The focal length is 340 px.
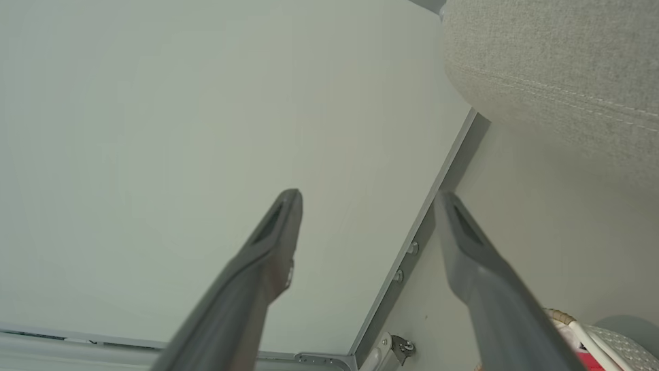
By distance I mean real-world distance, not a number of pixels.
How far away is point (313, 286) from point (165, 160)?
1.552 ft

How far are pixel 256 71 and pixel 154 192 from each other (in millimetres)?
337

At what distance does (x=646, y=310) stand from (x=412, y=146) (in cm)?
49.8

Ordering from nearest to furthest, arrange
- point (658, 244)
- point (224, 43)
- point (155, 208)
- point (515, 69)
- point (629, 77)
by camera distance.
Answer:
point (629, 77)
point (515, 69)
point (658, 244)
point (224, 43)
point (155, 208)

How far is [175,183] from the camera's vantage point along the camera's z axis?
726 mm

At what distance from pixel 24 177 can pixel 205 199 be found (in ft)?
1.08

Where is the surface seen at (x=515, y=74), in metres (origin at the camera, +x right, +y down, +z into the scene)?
(0.148, -0.089, 0.255)

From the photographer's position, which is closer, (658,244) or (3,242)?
(658,244)

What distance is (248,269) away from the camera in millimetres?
80

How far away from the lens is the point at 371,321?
3.388 feet

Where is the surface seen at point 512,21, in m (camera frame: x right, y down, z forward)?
(0.142, -0.128, 0.249)

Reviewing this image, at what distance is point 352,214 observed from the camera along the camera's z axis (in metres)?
0.81

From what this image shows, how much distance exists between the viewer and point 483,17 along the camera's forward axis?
28.7 centimetres

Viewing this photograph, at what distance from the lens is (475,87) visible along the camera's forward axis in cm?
33.4

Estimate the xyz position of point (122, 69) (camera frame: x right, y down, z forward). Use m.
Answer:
(-0.364, -0.205, 0.618)

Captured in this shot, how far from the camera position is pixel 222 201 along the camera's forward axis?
2.485ft

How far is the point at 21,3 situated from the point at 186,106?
281 millimetres

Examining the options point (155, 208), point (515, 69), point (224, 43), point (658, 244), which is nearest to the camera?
point (515, 69)

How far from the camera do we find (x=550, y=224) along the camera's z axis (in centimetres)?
54.5

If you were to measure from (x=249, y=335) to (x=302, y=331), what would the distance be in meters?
0.98

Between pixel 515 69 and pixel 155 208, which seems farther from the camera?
pixel 155 208

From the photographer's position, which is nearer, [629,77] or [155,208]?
[629,77]

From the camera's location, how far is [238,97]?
0.67 metres
